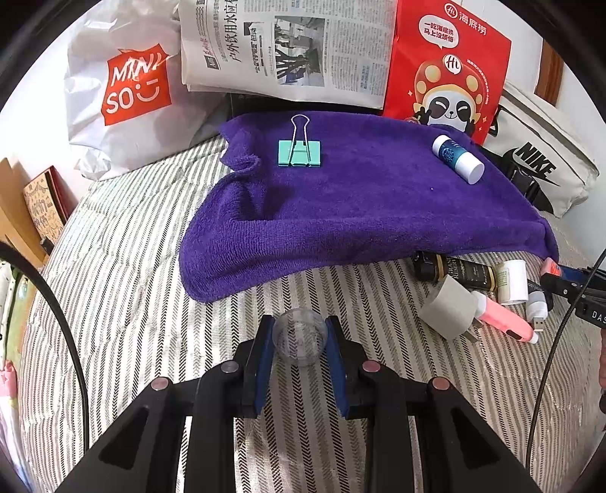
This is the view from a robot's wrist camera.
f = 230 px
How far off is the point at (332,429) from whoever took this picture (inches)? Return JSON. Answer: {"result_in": 4}
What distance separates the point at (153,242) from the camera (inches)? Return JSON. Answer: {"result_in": 6}
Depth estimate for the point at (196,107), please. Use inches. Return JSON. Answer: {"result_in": 8}
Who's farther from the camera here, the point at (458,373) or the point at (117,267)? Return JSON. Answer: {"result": "point at (117,267)"}
